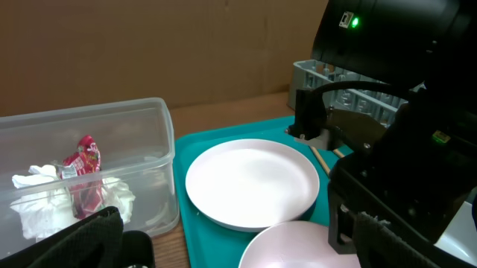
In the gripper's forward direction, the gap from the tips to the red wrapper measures 8.3 inches.
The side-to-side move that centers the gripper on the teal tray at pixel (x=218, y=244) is 0.9 inches left.
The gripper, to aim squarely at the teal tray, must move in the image down.
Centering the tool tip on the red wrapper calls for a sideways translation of 8.6 inches left.
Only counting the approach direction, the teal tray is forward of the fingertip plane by 4.8 inches.
